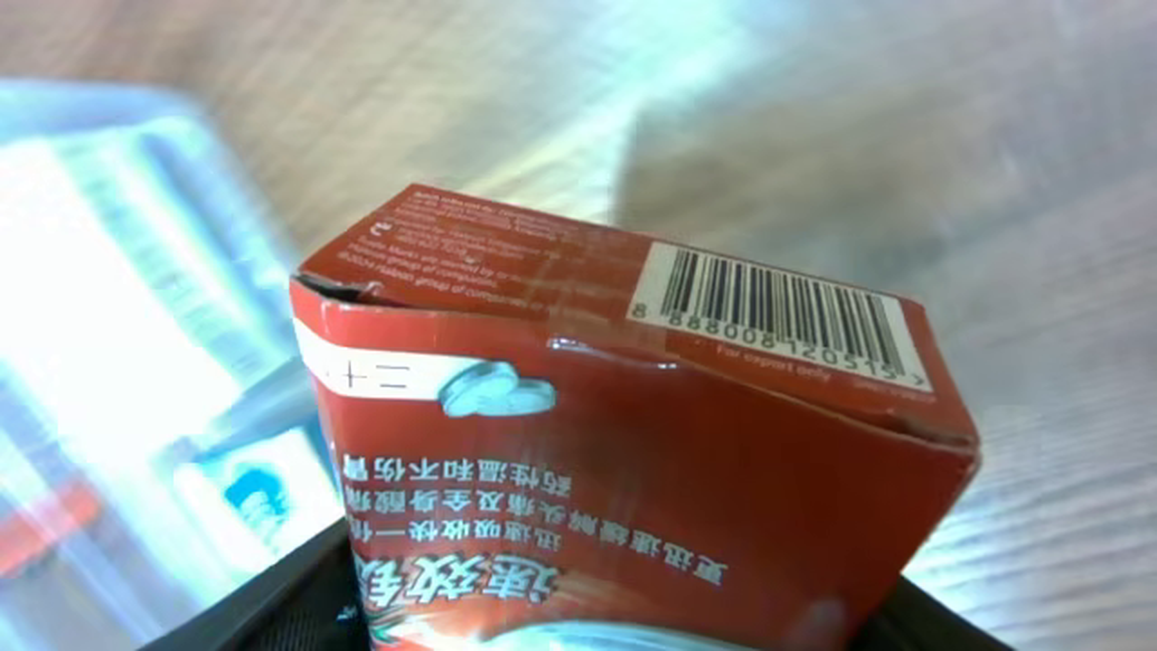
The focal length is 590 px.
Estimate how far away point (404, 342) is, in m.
0.055
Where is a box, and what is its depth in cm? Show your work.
Location: (653, 433)
Edges: (323, 417), (967, 413)
Size in pixels = √((967 - 323)² + (417 - 413)²) = 644 px
True size ≈ 6.2 cm
Depth = focal length × true size / size in pixels = 590 × 6.2 / 644 = 5.7 cm
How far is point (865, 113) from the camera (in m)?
0.162
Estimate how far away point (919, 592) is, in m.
0.064
